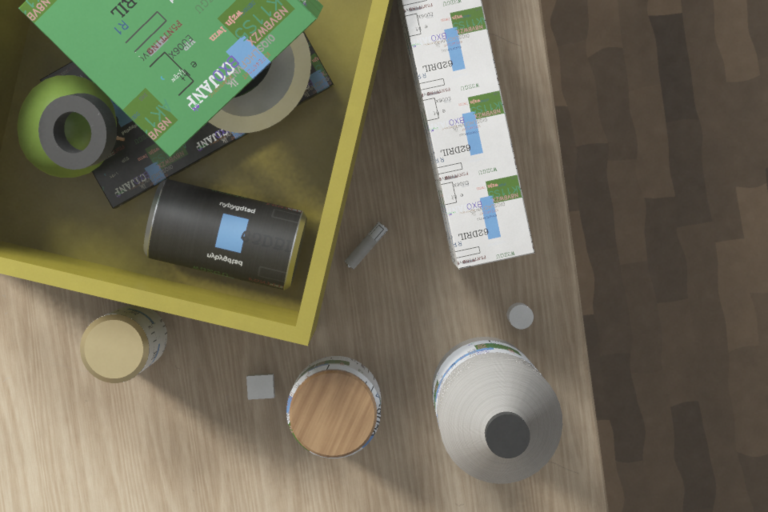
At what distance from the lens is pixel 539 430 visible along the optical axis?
4.469 feet

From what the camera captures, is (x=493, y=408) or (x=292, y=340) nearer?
(x=493, y=408)

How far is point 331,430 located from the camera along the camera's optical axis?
152.6 cm

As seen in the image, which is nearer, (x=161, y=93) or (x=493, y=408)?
(x=493, y=408)

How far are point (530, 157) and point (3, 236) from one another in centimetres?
44.1

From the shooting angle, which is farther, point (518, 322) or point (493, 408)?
point (518, 322)

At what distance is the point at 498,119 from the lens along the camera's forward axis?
147.0 cm

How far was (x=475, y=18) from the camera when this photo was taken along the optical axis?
146.7cm

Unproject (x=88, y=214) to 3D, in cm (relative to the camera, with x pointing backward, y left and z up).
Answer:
(-162.3, 24.5, 3.5)

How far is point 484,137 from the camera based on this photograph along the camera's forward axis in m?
1.470

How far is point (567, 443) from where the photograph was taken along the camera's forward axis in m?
1.632

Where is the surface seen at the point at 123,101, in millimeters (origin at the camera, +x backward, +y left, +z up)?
(-1479, 197, 117)

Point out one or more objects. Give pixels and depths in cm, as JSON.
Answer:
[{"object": "can", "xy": [225, 234], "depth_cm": 155.8}, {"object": "jar", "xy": [334, 407], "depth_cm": 152.5}]

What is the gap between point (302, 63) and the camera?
5.074 feet

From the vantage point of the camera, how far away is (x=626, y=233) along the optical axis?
2411 mm

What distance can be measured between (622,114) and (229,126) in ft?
3.158

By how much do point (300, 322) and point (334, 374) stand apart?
0.082 m

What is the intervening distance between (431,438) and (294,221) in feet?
0.727
